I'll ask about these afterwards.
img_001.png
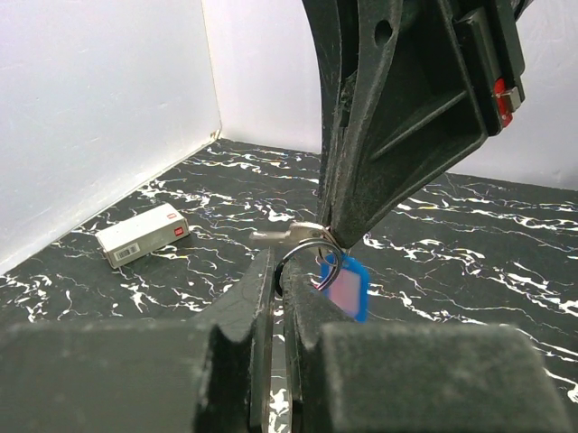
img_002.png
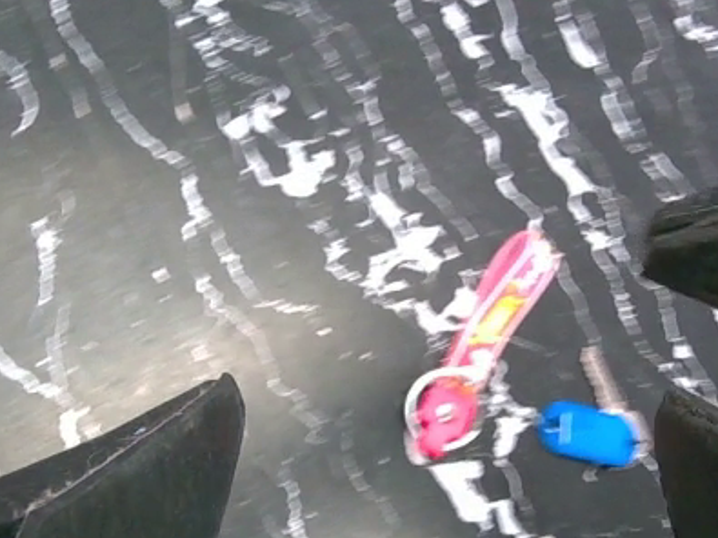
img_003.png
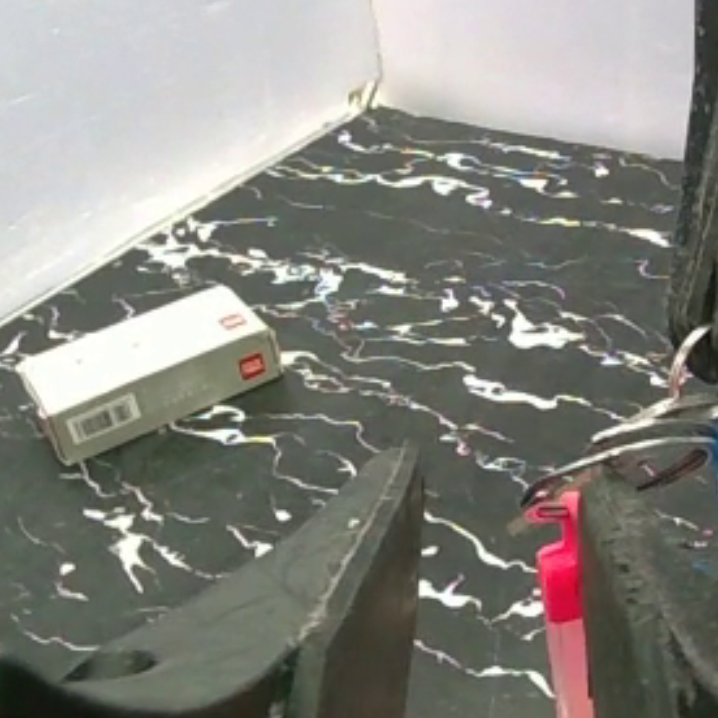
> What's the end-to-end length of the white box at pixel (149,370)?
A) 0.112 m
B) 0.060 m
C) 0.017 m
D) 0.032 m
A
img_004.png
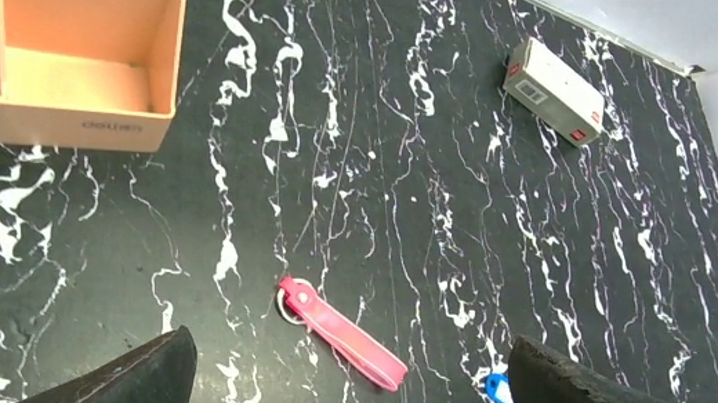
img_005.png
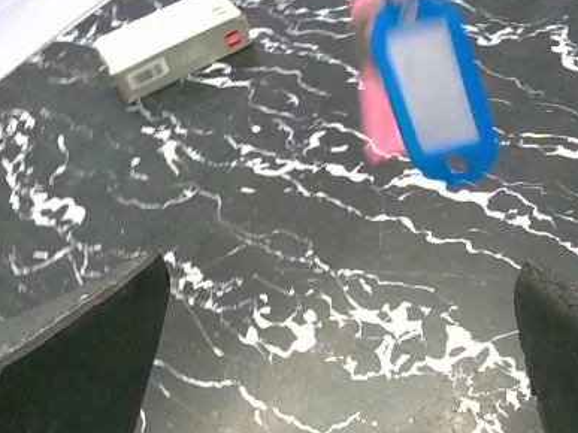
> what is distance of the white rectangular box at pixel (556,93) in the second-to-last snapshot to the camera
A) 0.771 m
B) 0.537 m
B
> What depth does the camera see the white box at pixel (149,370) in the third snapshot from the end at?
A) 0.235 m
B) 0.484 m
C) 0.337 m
B
